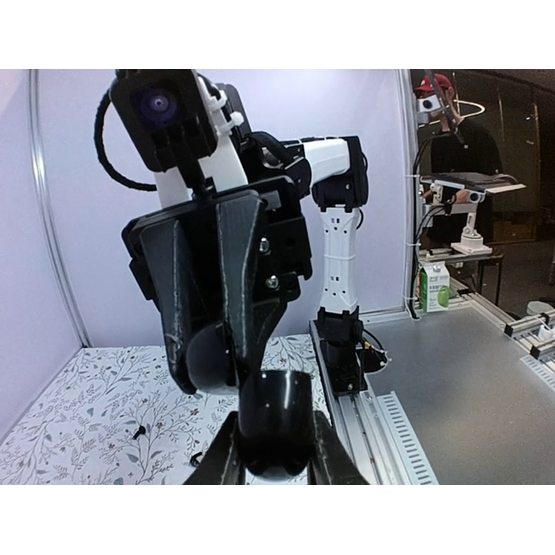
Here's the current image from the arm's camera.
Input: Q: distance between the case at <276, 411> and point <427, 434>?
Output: 47.6 cm
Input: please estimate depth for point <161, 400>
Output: 55.9 cm
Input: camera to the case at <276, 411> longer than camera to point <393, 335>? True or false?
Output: false
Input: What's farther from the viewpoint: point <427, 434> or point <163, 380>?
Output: point <163, 380>
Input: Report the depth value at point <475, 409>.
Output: 41.6 cm
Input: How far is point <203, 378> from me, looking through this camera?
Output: 8.0 cm
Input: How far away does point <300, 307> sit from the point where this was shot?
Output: 81.1 cm
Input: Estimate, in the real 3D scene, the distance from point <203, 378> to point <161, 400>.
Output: 57.9 cm
